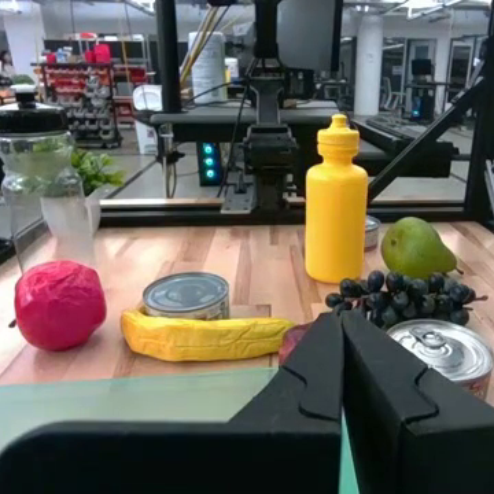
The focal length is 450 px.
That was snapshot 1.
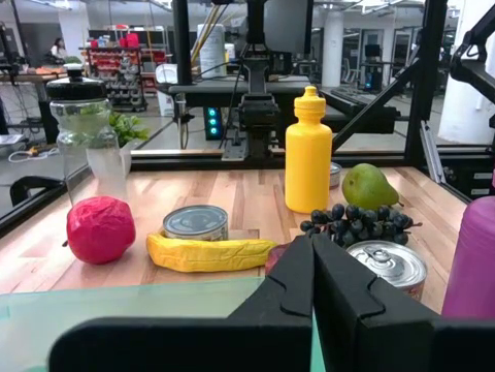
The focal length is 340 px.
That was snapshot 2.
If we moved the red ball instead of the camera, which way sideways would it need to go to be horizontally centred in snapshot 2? Right.
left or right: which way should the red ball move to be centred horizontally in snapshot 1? Right.
